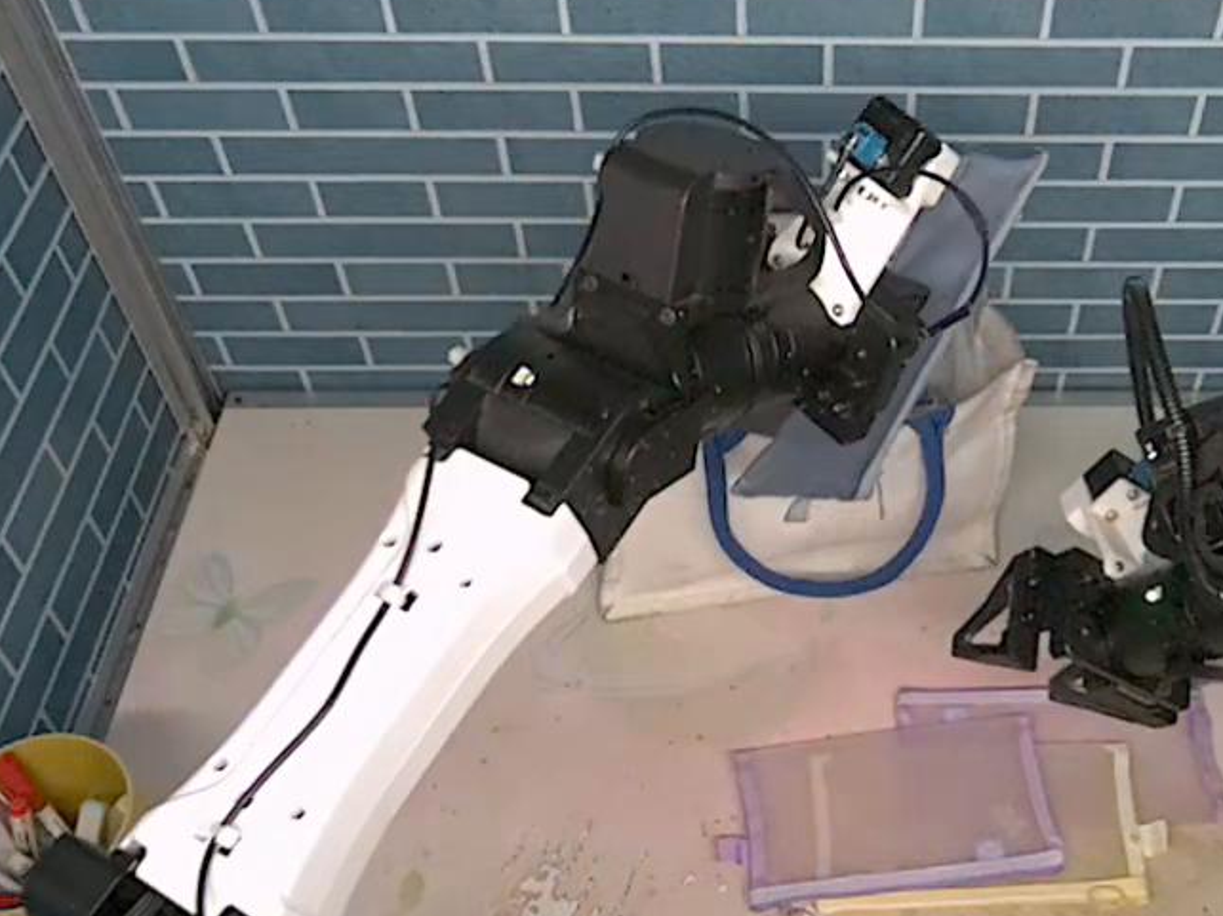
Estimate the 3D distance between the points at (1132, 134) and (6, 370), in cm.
83.0
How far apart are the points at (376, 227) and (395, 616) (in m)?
0.722
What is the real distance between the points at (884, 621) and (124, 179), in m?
0.683
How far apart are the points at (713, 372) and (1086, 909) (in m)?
0.525
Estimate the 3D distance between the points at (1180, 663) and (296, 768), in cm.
45.6
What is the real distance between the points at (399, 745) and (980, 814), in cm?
56.7
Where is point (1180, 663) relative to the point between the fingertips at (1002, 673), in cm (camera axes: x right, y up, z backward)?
7.8, 1.7, 11.1
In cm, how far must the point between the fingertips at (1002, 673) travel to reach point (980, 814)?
16.3
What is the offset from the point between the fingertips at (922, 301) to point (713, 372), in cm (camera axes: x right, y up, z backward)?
-9.8, -5.2, 14.4
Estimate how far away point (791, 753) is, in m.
1.008
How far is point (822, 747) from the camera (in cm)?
101.1
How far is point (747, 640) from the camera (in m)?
1.077
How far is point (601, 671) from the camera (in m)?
1.058
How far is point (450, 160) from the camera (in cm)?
107.7
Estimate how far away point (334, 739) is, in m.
0.467
